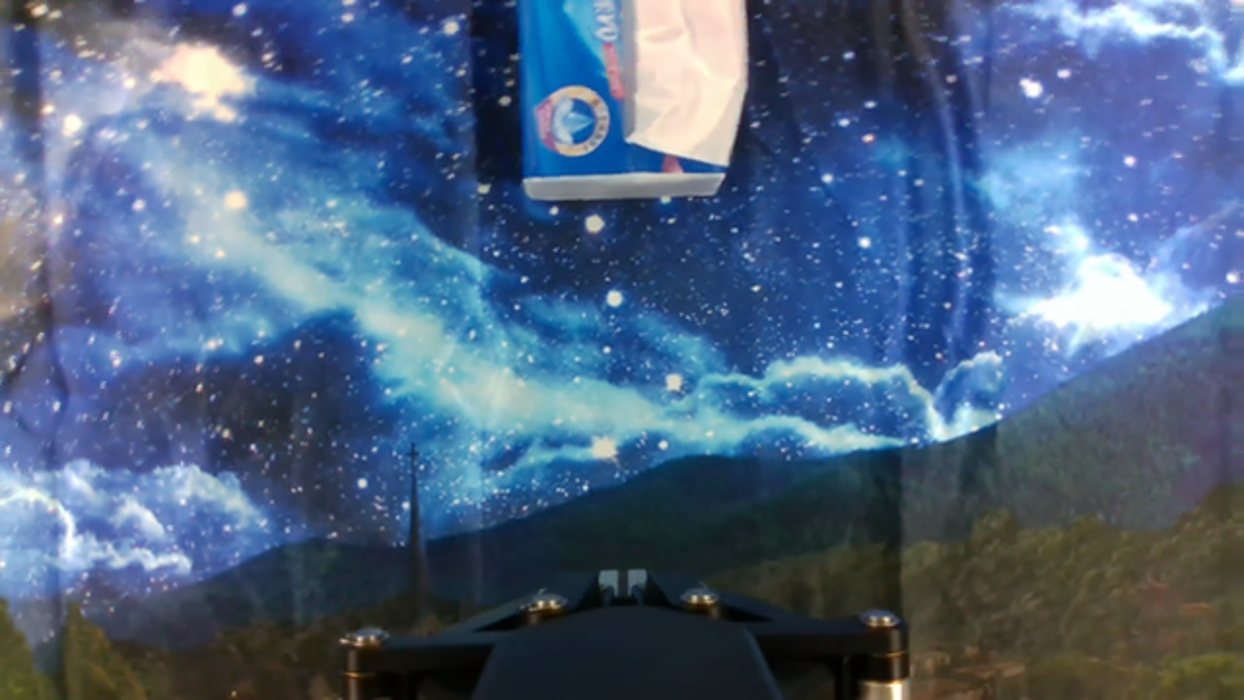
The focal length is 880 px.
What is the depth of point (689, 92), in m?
0.390
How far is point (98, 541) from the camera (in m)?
0.427
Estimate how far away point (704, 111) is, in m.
0.391
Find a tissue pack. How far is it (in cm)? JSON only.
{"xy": [632, 65], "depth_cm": 39.0}
